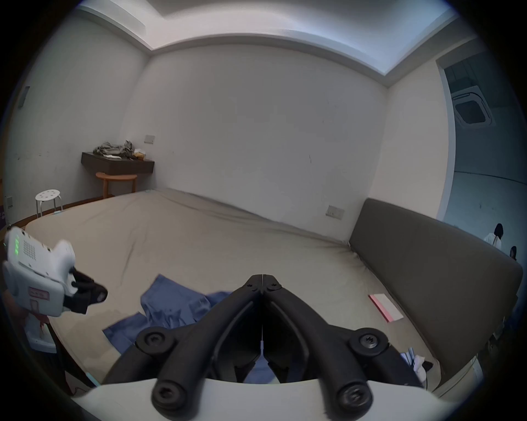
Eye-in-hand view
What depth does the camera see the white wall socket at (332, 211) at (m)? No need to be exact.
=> I'd estimate 1.39 m.
